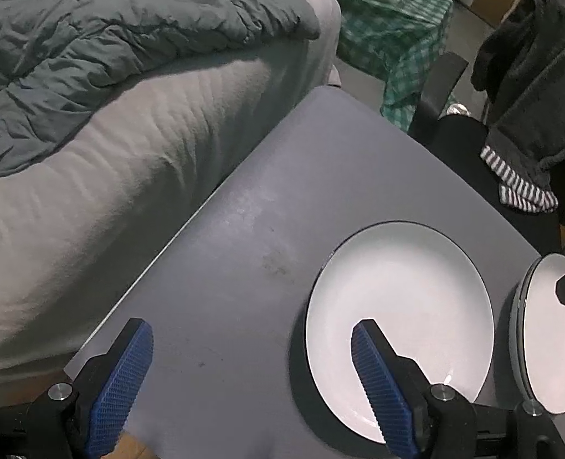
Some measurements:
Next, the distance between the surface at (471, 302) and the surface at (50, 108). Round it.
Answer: 0.67 m
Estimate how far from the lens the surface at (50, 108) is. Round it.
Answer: 0.48 m
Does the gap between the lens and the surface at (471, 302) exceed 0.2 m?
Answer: Yes
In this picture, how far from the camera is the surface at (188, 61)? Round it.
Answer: 0.63 m
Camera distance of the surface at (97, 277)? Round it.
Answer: 0.56 m
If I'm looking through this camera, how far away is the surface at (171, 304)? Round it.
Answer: 0.24 m
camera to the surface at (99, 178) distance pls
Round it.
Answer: 0.52 m
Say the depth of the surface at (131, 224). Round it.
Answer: 0.59 m
